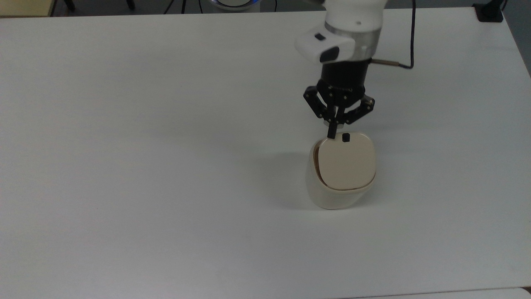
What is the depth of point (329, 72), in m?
0.61
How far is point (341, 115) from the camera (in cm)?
67.5
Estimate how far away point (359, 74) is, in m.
0.60
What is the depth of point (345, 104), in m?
0.65
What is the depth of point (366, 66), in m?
0.60
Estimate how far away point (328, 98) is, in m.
0.65
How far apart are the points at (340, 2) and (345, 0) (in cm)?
1.0
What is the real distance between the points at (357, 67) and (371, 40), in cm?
4.7
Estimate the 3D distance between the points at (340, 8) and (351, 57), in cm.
7.6
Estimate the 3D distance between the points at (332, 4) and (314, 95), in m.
0.17
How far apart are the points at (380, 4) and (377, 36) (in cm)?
5.0
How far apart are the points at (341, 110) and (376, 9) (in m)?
0.19
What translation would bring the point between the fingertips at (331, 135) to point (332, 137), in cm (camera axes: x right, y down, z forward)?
0.0, 0.4, -1.1
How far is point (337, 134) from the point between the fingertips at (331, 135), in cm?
1.6
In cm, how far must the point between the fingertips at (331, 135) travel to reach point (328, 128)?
2.2
